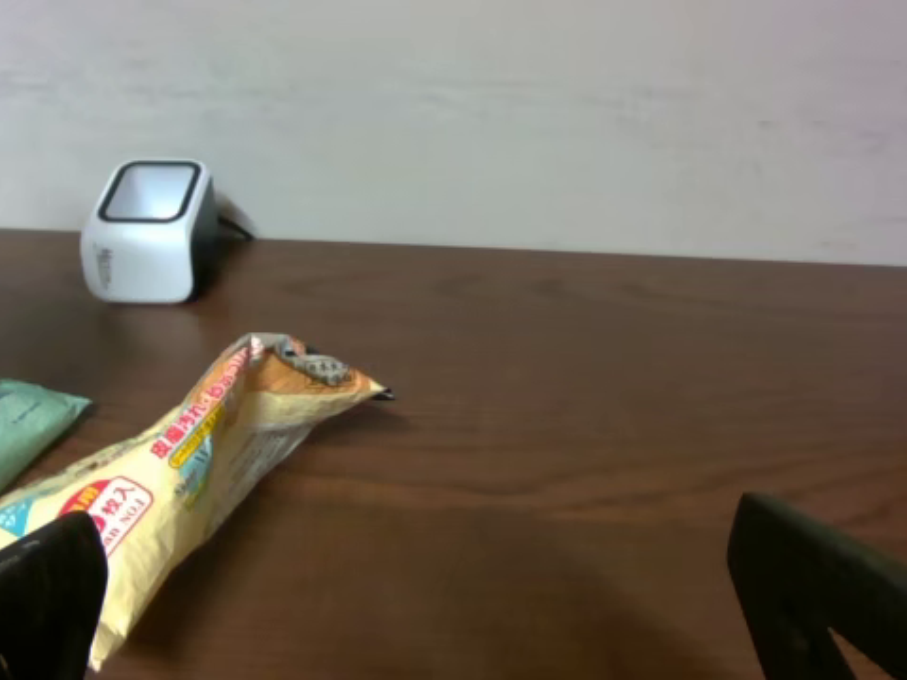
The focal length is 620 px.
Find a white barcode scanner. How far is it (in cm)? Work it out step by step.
Pixel: (152, 225)
Opposite edges: (84, 232), (216, 232)
Apparent size = 216 − 84 = 132 px
Physical size ≈ 10.6 cm
Depth = focal length × physical size / apparent size = 620 × 10.6 / 132 = 49.8 cm
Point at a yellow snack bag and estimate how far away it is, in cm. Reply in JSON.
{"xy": [159, 488], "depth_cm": 23.5}
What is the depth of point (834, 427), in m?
0.381
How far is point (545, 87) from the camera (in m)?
0.531
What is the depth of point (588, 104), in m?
0.536
